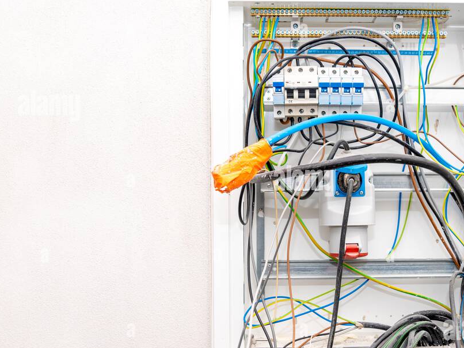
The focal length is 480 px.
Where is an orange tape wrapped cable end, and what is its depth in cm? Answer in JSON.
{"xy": [241, 166], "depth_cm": 65.6}
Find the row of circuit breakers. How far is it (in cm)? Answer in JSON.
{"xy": [315, 91], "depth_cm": 73.6}
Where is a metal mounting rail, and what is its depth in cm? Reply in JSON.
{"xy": [431, 183], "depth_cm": 82.7}
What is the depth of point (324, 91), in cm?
74.4
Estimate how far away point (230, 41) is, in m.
0.73
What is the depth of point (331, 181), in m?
0.76
